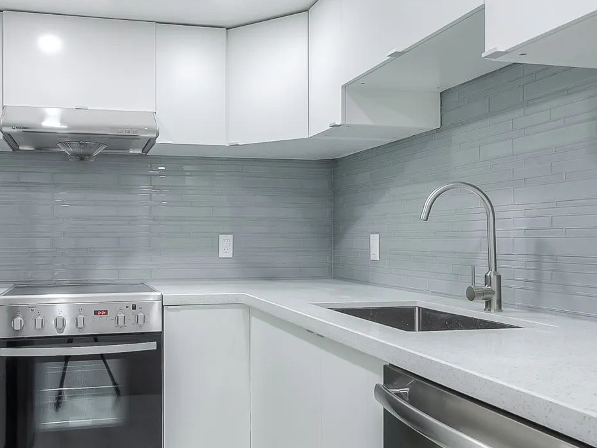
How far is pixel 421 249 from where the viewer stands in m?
2.39

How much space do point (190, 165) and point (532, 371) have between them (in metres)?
2.19

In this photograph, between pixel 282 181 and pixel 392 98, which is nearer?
pixel 392 98

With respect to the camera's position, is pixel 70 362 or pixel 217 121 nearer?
pixel 70 362

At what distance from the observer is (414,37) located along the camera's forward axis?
5.59 ft

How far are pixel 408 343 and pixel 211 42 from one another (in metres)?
1.89

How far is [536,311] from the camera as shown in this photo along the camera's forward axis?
5.96ft

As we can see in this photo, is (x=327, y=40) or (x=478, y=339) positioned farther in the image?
(x=327, y=40)

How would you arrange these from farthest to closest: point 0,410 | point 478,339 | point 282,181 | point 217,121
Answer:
point 282,181 → point 217,121 → point 0,410 → point 478,339

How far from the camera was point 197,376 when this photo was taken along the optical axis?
91.4 inches

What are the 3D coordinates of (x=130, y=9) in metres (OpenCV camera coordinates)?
(-0.75, -0.95, 2.36)

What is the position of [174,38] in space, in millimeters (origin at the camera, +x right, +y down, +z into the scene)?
(-602, -877, 2553)

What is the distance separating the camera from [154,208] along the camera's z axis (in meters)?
2.83

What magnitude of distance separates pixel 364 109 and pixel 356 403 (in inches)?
46.8

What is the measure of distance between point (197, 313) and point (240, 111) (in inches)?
38.6

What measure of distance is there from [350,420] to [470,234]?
91cm

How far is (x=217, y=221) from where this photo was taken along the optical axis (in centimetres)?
296

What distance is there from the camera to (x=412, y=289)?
2.46m

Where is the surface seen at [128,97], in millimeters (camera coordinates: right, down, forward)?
(-789, -580, 2432)

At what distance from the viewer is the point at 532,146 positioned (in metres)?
1.84

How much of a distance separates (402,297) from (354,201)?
0.78 m

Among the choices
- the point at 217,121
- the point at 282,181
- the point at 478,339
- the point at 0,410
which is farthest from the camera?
the point at 282,181

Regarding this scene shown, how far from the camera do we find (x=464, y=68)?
199 centimetres
